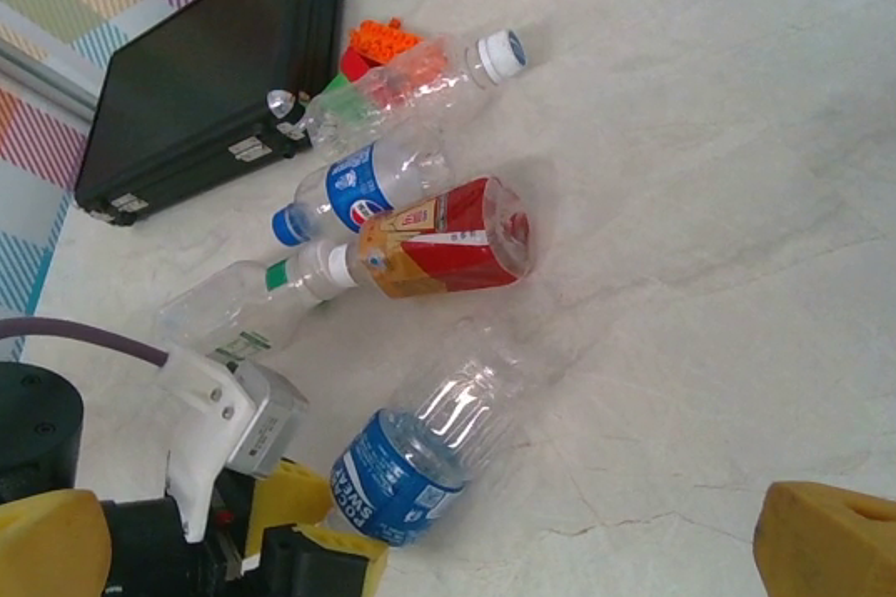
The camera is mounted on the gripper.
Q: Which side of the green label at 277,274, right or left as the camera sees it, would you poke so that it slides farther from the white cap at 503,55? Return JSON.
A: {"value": "right"}
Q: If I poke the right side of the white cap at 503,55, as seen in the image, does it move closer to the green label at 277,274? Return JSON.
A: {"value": "yes"}
